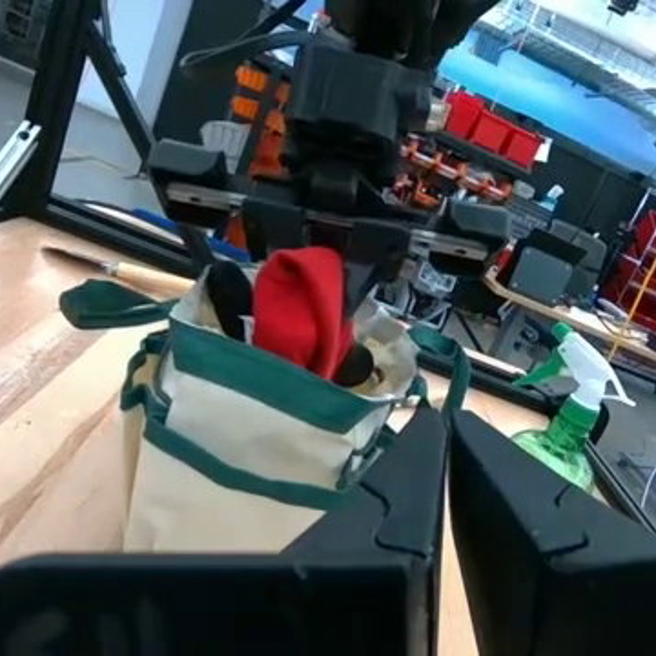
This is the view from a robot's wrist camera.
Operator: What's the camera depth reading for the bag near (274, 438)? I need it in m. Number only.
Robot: 0.245
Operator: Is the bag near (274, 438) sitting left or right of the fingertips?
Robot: left
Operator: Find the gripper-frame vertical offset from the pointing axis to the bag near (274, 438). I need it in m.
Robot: down: 0.072
